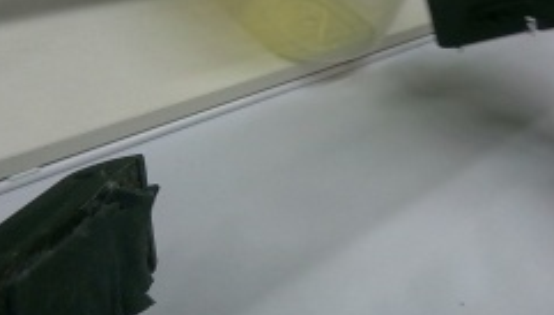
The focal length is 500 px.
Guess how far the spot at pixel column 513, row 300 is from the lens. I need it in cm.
The depth is 17.8 centimetres.
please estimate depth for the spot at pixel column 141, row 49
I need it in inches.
The depth is 9.0 inches.
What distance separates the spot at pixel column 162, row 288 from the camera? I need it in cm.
Somewhere near 16.8 centimetres.
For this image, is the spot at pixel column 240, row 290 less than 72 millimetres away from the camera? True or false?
False.
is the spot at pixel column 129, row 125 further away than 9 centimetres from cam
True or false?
True.
